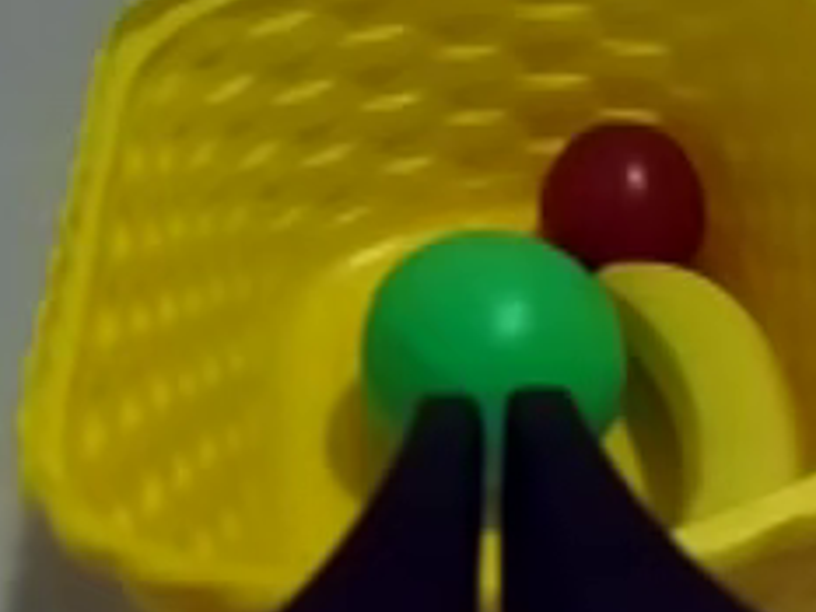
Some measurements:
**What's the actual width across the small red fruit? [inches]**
1.9 inches

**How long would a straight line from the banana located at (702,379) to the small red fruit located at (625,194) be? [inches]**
2.9 inches

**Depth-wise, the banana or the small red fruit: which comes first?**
The banana

